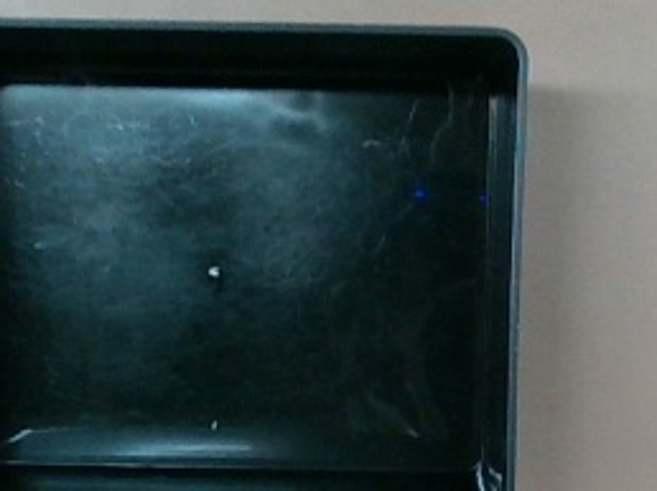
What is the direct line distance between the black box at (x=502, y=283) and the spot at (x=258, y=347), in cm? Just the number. 14.9
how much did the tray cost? The photo doesn't show a price, so I can't tell what it cost.
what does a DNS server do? Translates domain names to IP addresses
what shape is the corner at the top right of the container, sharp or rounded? Rounded
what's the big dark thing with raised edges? It's a black plastic tray or open box, only partly in view.
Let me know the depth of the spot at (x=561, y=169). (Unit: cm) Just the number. 53.7
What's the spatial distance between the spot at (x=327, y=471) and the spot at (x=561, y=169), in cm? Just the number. 21.6
